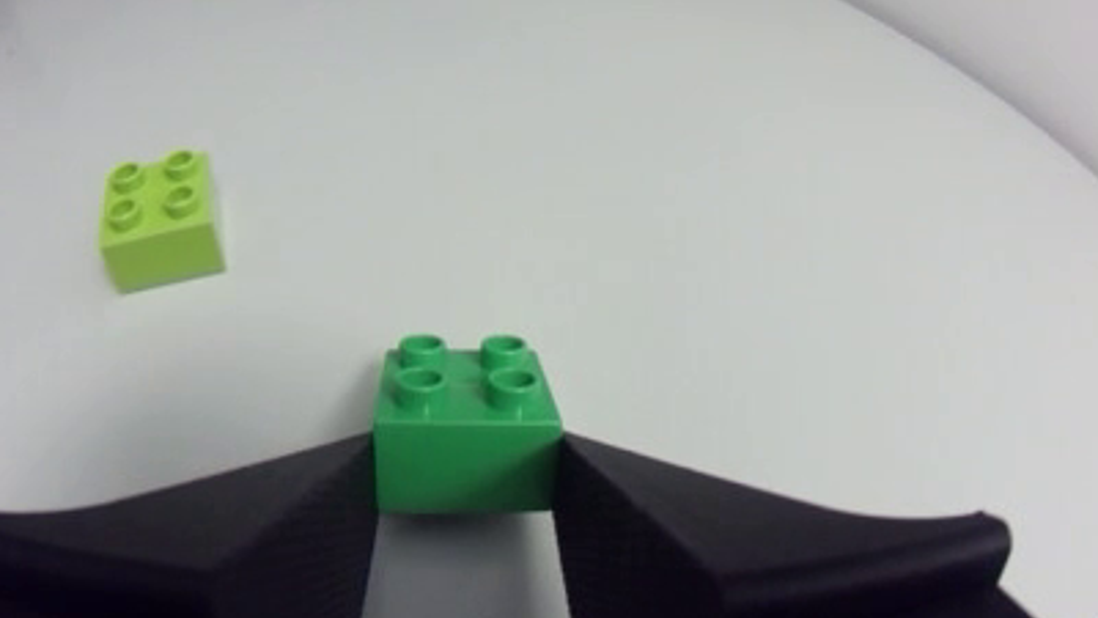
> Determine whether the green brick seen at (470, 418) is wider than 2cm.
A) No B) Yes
B
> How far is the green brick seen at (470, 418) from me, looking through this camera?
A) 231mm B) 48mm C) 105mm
C
